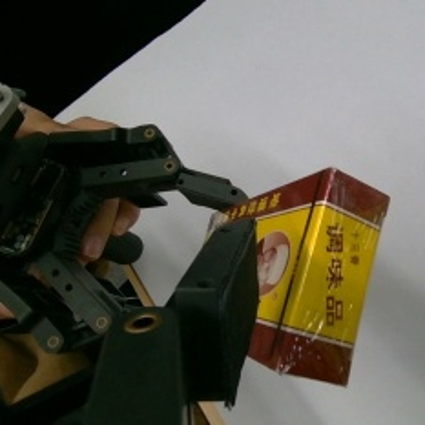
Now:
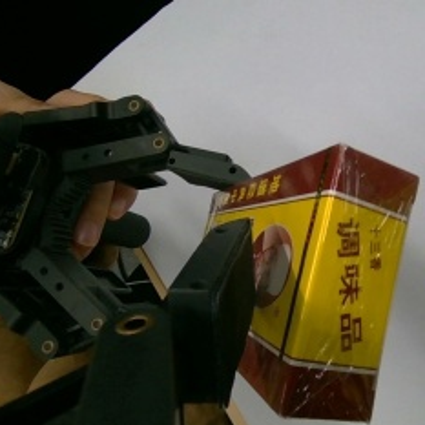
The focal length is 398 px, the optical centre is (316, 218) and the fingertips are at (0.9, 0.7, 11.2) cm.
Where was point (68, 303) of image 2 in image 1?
[76, 303]
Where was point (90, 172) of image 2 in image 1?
[104, 188]
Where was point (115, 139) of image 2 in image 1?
[130, 160]
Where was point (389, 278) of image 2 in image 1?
[365, 272]
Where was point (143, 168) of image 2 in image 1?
[152, 187]
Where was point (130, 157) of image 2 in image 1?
[143, 177]
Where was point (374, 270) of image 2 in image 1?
[354, 265]
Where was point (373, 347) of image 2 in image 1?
[350, 325]
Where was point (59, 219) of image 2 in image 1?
[71, 228]
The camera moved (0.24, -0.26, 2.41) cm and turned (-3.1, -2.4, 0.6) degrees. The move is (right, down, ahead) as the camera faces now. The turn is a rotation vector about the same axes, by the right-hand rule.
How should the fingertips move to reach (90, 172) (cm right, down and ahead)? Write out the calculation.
In image 1: (104, 188)
Lens distortion: small
Without the rotation = (104, 188) rotated by (3.1, 2.4, -0.6) degrees = (123, 169)
Disparity in x = 123 - 90 = 33 px
Pixels from centre = 123 - 316 = -193 px
Depth = (focal length * move right - pixels from centre * move ahead) / disparity = (398 * 0.24 - (-193) * 2.41) / 33 = (95.52 - (-465.13)) / 33 = 560.65 / 33 = 17.0 cm
Right of the camera ~ -9.8 cm
Down from the camera ~ -2.0 cm
Offset = (right, down, depth) - fingertips = (-9.8, -2.0, 17.0) - (0.9, 0.7, 11.2) = (-10.7, -2.7, 5.8) cm
Between the fingers? no
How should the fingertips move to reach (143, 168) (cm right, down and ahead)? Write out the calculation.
In image 1: (152, 187)
Lens distortion: small
Without the rotation = (152, 187) rotated by (3.1, 2.4, -0.6) degrees = (170, 168)
Disparity in x = 170 - 143 = 27 px
Pixels from centre = 170 - 316 = -146 px
Depth = (focal length * move right - pixels from centre * move ahead) / disparity = (398 * 0.24 - (-146) * 2.41) / 27 = (95.52 - (-351.86)) / 27 = 447.38 / 27 = 16.6 cm
Right of the camera = (x - centre x) * depth / focal length = (143 - 316) * 16.6 / 398 = -7.2 cm
Down from the camera = (y - centre y) * depth / focal length = (168 - 218) * 16.6 / 398 = -2.1 cm
Offset = (right, down, depth) - fingertips = (-7.2, -2.1, 16.6) - (0.9, 0.7, 11.2) = (-8.1, -2.8, 5.4) cm
Between the fingers? no
